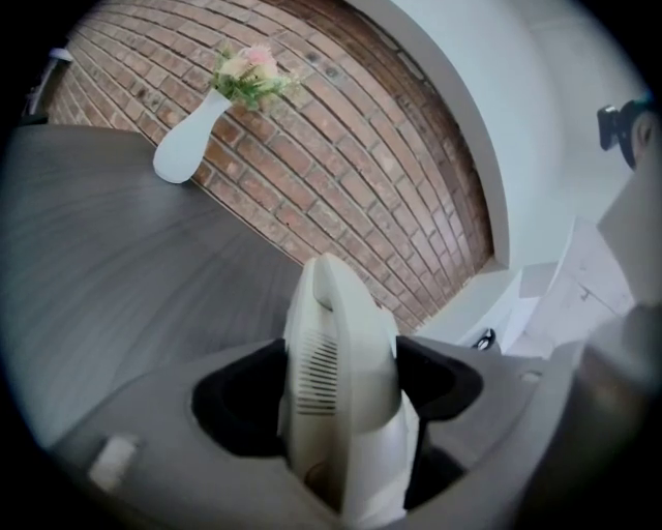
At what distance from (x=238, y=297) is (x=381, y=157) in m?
0.493

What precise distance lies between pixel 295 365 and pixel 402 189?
0.536 metres

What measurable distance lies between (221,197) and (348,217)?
367mm

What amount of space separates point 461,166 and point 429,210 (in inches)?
9.44

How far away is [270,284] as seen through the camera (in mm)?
295

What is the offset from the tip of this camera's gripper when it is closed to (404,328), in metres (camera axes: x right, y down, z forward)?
(0.381, 0.308, 0.681)

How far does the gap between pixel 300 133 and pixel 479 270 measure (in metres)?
1.113

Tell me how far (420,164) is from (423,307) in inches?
26.61

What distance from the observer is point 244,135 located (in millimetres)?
297

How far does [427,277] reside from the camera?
653 millimetres

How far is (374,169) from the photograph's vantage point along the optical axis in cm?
40.8

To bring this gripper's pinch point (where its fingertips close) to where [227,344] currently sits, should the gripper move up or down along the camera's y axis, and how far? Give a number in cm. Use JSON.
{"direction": "down", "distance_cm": 3.7}

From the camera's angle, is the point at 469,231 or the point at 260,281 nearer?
the point at 260,281

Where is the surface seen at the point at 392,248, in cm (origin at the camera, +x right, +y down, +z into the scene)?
(20.7, -5.5, 54.2)

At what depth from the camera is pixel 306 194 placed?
404 mm

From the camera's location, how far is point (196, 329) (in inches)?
4.95

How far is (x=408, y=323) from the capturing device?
77.4cm

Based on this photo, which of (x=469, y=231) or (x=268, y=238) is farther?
(x=469, y=231)

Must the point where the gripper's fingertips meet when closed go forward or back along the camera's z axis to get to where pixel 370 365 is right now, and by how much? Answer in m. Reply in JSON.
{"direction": "back", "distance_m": 0.045}

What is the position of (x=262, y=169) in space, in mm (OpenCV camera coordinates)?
(-190, -248, 348)

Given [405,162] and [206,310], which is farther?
[405,162]

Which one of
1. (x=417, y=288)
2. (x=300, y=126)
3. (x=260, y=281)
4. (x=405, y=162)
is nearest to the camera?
(x=260, y=281)

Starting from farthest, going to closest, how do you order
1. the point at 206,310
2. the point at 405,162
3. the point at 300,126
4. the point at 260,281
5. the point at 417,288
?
the point at 417,288 > the point at 405,162 > the point at 300,126 > the point at 260,281 > the point at 206,310

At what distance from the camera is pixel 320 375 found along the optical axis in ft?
0.245

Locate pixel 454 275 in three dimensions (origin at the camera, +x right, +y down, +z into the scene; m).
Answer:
(0.624, 0.062, 0.697)

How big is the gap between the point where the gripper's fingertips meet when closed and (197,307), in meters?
0.172

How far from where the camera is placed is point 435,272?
651 mm
